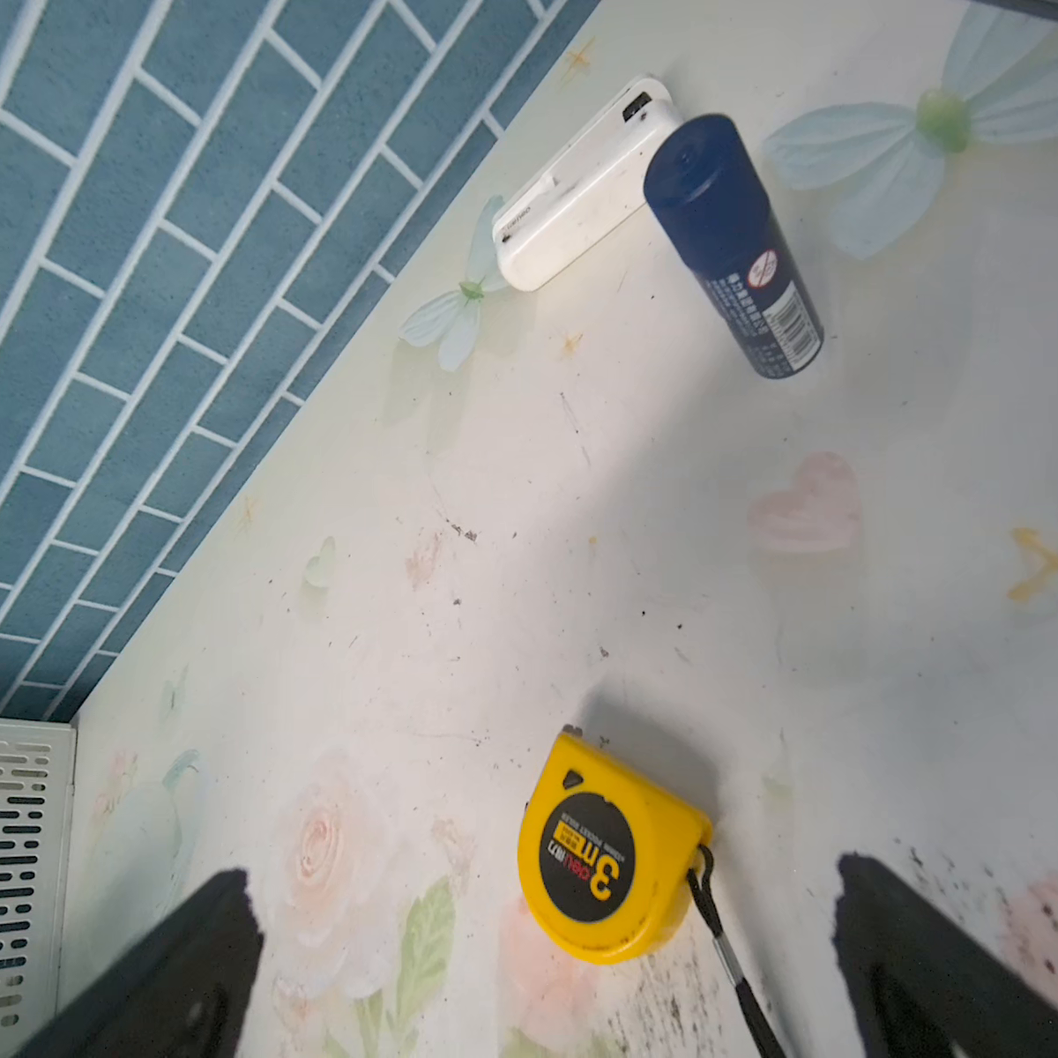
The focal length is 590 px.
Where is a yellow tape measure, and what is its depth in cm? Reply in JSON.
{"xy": [612, 839], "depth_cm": 18.6}
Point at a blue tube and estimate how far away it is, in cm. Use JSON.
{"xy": [706, 196], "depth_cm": 15.1}
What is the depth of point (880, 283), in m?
0.21
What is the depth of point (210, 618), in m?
0.47
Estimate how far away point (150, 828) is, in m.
0.44
